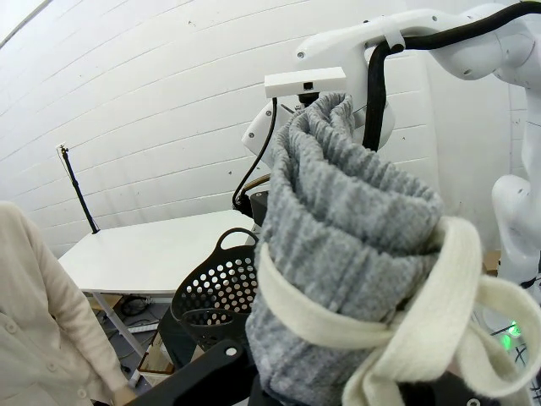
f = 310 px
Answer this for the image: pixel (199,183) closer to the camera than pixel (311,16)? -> no
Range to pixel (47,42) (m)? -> 1.48 m
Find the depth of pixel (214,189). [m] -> 1.81 m
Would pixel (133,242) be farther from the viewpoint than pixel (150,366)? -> no
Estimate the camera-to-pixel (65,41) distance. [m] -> 1.48 m
